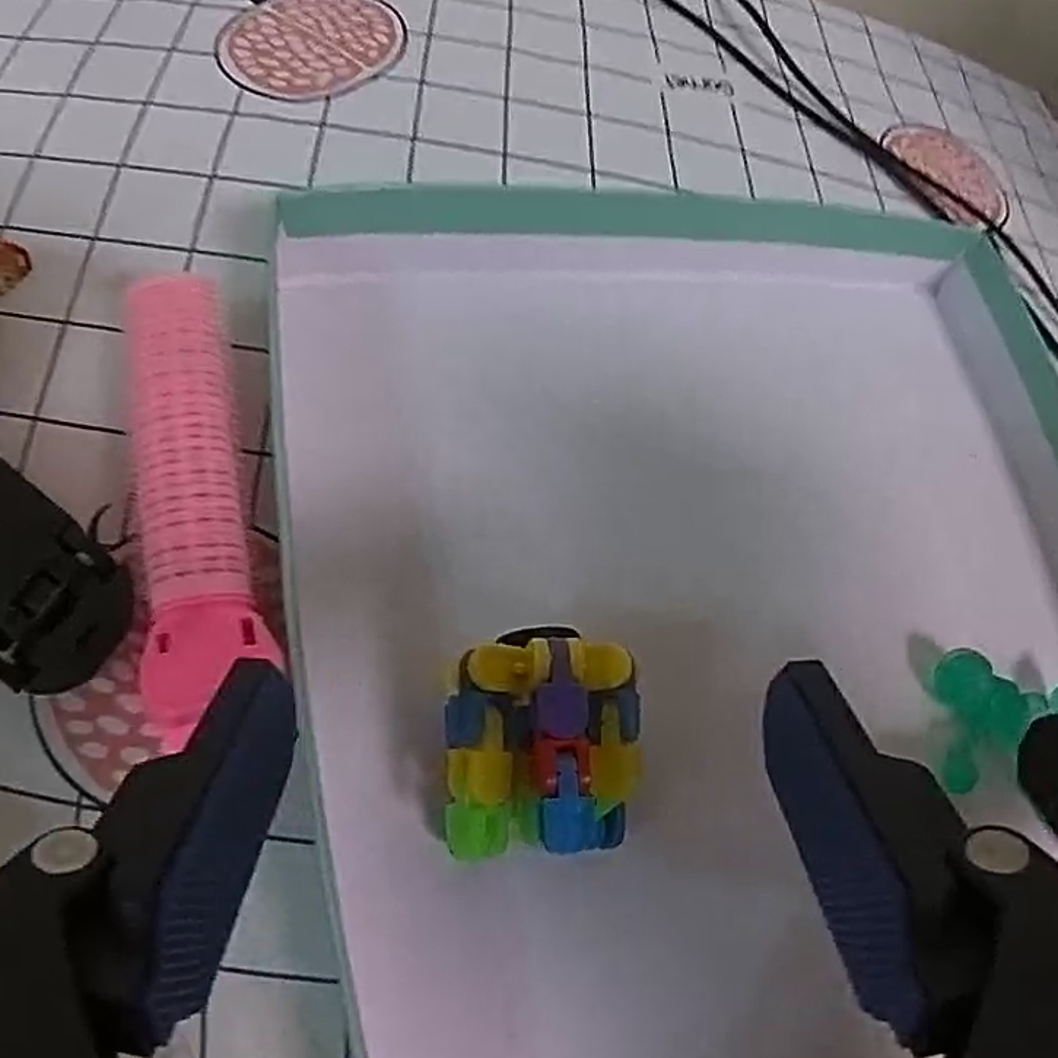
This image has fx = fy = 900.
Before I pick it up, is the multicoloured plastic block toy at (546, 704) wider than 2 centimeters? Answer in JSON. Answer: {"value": true}
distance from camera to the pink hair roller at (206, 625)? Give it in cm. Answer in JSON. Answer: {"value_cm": 15.9}
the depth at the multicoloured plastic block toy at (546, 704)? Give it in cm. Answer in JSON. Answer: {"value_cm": 15.3}
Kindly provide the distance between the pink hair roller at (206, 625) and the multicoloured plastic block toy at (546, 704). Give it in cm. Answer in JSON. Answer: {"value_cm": 6.5}
